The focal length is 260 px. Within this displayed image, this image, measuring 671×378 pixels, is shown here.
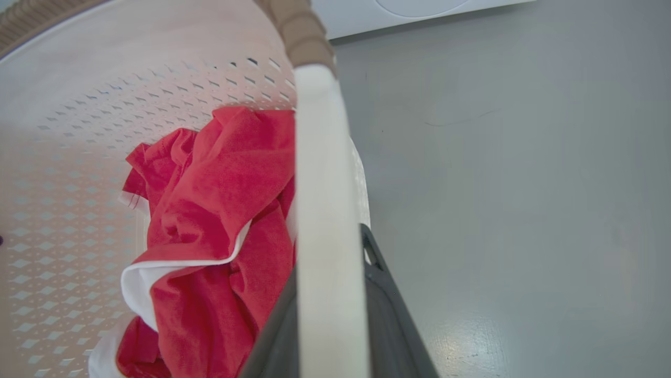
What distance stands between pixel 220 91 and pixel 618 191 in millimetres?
261

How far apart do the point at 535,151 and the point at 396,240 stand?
0.12m

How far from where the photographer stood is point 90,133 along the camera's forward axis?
18.5 cm

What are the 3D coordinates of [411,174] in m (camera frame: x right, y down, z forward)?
(0.059, -0.012, 0.201)

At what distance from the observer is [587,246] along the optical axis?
0.537ft

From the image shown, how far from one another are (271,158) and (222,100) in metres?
0.05

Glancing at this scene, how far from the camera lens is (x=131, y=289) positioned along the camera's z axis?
147 mm

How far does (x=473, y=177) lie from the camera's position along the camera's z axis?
188mm

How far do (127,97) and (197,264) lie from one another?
0.370 feet

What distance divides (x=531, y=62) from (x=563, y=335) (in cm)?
18.9

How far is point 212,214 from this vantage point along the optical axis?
0.493 ft

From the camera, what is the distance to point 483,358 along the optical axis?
178 millimetres

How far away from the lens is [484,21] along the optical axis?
18.9cm

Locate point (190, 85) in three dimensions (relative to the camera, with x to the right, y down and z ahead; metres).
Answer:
(-0.084, -0.061, 0.146)

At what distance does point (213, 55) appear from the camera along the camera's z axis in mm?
122

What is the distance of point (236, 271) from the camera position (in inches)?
6.14

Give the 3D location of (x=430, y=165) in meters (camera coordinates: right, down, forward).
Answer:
(0.073, -0.019, 0.197)

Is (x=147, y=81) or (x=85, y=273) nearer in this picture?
(x=147, y=81)

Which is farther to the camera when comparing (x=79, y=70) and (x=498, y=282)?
(x=498, y=282)

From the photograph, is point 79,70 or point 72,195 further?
point 72,195

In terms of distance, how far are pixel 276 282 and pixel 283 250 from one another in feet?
0.07
